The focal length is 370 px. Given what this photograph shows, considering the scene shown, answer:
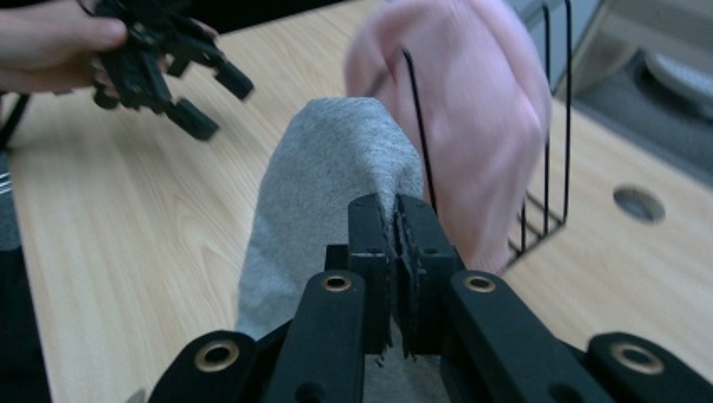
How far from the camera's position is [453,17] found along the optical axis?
0.19m

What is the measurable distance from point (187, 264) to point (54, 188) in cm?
17.3

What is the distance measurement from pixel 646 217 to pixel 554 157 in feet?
0.35

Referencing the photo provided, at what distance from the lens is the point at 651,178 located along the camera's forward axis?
0.40 m

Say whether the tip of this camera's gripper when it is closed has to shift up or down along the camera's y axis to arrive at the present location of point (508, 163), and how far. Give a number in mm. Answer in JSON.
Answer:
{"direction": "up", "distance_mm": 28}

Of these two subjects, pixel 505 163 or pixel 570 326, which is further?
pixel 570 326

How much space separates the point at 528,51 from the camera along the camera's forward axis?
189 mm

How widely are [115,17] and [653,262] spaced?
1.647 feet

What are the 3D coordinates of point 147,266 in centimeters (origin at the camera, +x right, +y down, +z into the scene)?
(-17.7, 5.5, 30.8)

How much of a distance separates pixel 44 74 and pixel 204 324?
26.3 centimetres

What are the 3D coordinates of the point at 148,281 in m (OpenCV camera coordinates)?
(-0.170, 0.066, 0.299)

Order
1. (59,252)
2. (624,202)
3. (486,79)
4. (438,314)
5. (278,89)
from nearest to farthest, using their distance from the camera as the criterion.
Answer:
(438,314) < (486,79) < (59,252) < (624,202) < (278,89)

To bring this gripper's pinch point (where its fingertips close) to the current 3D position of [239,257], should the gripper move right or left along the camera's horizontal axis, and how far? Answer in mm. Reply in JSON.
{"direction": "left", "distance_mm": 110}

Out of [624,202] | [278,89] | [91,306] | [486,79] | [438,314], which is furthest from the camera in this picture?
[278,89]

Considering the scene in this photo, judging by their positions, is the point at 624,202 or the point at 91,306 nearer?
the point at 91,306

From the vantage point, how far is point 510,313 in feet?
0.20

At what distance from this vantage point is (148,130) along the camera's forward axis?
41.8 cm

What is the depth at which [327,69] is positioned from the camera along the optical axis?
0.51 meters

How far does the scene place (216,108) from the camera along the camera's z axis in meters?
0.45

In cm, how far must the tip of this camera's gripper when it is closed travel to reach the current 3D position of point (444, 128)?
11.7

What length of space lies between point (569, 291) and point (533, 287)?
3.0 cm

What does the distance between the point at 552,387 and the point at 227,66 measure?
0.39 m

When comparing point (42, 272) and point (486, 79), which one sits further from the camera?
point (42, 272)

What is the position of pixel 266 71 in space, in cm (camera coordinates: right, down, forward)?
(-12.4, -18.0, 50.5)

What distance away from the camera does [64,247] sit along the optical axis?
0.32 m

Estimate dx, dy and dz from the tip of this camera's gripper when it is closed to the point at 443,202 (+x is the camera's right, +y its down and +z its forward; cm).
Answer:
(4.6, -0.6, 11.8)

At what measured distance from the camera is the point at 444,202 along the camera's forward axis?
0.23 meters
